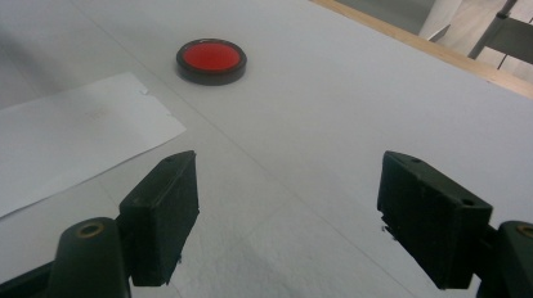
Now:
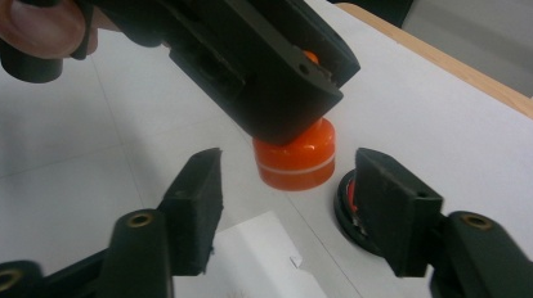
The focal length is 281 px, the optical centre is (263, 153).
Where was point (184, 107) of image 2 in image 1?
[61, 24]
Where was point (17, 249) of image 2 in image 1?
out of view
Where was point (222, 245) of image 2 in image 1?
[89, 90]
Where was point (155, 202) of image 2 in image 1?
[35, 75]
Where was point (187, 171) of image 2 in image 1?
on the gripper
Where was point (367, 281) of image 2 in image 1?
[193, 97]
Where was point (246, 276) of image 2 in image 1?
[106, 102]
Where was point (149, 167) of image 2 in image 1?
[30, 58]
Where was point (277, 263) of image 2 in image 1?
[130, 94]
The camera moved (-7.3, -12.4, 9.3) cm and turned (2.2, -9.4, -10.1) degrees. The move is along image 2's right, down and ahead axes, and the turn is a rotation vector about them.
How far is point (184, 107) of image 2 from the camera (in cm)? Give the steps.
Same point in image 1: (61, 24)
Lens distortion: small
Without the rotation = (61, 24) rotated by (-2.2, 9.4, 10.1) degrees = (148, 21)
Shift in y = 21 - 107 = -86 px
Pixels from centre = 21 - 153 = -132 px
Depth = (focal length * move down - pixels from centre * move ahead) / shift = (281 * (-12.4) - (-132) * 9.3) / (-86) = (-3484.4 - (-1227.6)) / (-86) = -2256.8 / (-86) = 26.2 cm
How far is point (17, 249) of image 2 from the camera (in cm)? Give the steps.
Same point in image 1: out of view, so can't triangulate
Depth by eye ~ 15.7 cm
